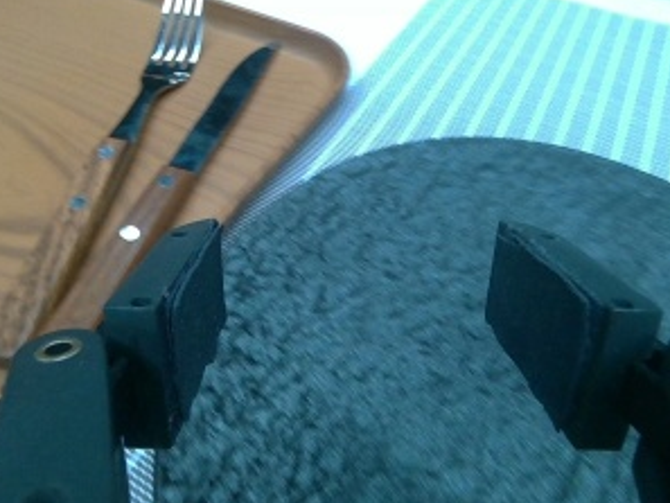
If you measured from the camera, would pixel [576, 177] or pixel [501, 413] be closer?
That's pixel [501, 413].
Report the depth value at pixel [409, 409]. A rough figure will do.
Estimated at 14 cm.
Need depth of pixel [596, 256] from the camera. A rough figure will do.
That's 17 cm.
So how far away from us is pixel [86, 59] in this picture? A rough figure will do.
It's 24 cm away.
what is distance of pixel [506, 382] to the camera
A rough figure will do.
Maybe 15 cm.
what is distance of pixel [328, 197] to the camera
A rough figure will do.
17 cm or so.
